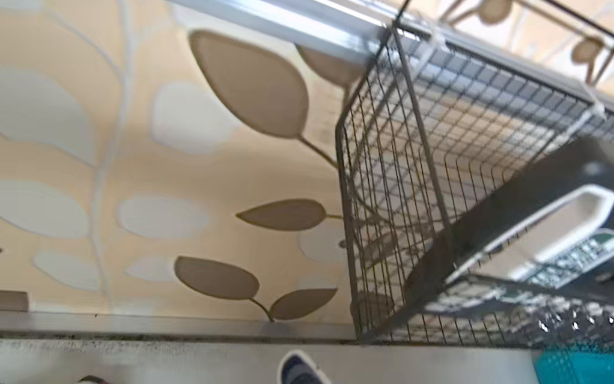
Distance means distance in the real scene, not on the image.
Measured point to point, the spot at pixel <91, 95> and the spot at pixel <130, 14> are 7 centimetres apart.
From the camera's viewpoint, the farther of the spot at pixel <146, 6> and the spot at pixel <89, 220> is the spot at pixel <89, 220>.
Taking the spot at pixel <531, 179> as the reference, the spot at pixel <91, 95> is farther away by 14 centimetres.
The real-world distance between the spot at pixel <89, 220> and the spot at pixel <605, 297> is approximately 41 centimetres.
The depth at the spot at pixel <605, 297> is 22 centimetres.
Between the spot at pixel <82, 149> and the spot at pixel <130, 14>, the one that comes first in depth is the spot at pixel <130, 14>.
